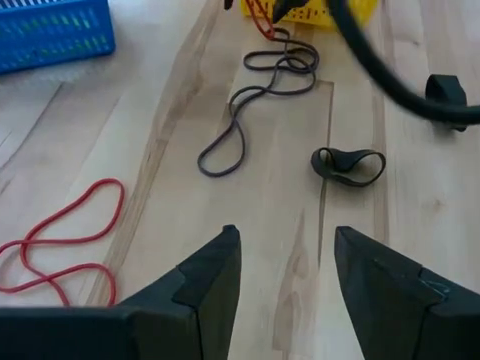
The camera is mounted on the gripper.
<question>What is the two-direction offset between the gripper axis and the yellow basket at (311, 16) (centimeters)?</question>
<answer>4.0 right; 10.1 up</answer>
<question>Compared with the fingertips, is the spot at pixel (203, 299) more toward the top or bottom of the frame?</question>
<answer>bottom</answer>
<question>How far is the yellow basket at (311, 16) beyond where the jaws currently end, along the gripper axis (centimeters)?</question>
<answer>25.7</answer>
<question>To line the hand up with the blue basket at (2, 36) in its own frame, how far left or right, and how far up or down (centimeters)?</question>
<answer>21.0 left; 7.7 up</answer>
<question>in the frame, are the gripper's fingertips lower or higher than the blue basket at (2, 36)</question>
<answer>lower</answer>
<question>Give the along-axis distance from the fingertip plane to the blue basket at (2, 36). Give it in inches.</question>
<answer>6.9</answer>
